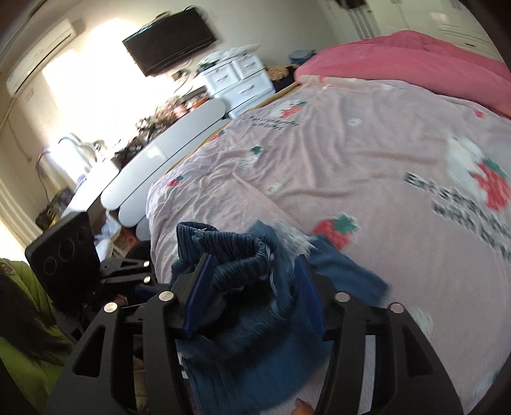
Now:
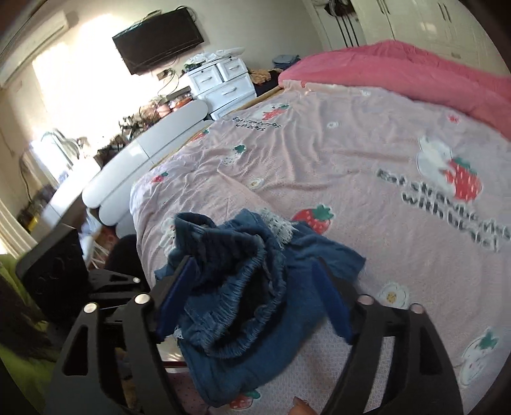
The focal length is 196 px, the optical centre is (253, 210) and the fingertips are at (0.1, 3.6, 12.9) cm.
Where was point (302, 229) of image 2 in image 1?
[322, 246]
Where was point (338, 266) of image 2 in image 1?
[357, 293]
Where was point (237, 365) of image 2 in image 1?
[239, 388]
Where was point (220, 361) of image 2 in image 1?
[223, 383]
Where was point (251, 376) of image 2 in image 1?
[252, 401]
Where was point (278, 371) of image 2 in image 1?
[283, 398]
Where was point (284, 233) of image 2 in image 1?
[301, 251]
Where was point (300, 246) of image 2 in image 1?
[318, 267]
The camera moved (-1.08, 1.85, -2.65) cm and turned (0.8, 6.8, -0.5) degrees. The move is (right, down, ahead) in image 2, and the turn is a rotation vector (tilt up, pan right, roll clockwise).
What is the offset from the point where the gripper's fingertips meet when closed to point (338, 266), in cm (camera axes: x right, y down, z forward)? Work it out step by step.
Same point in image 1: (357, 293)
Lens distortion: too large to triangulate
Depth by eye ≈ 16.3 cm
Right of the camera ≈ 7.8 cm
Down from the camera ≈ 5.1 cm
From the fingertips = (right, down, depth) − fingertips = (7.8, 5.1, 16.3) − (0.1, 3.6, 12.9) = (7.7, 1.5, 3.4) cm
Would closing now pinch that exact spot? no
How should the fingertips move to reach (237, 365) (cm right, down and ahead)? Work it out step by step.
Same point in image 1: (239, 388)
Lens distortion: too large to triangulate
Depth by eye ≈ 15.0 cm
Right of the camera ≈ -1.6 cm
Down from the camera ≈ 15.4 cm
From the fingertips = (right, down, depth) − fingertips = (-1.6, 15.4, 15.0) − (0.1, 3.6, 12.9) = (-1.7, 11.8, 2.1) cm
Would closing now pinch that exact spot? no
